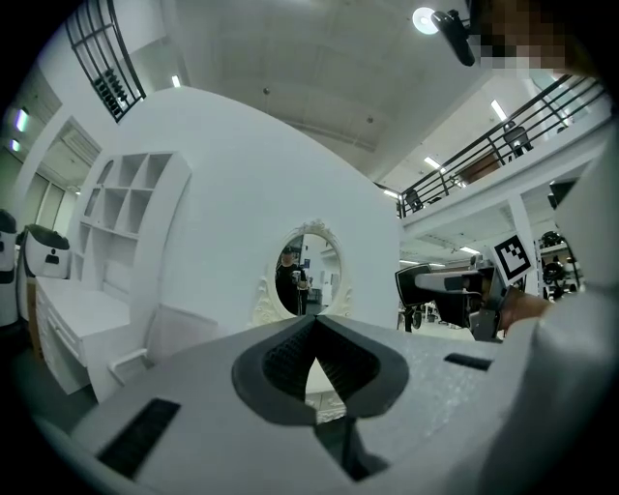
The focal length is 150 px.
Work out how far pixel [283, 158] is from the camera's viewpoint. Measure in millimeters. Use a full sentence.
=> The scene depth at pixel [283, 158] is 1150 mm.
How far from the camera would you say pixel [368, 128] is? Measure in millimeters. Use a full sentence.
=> From the lens, pixel [368, 128] is about 3844 mm away.
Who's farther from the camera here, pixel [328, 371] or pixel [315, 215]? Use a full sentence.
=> Between pixel [328, 371] and pixel [315, 215], the object deeper in the scene is pixel [315, 215].
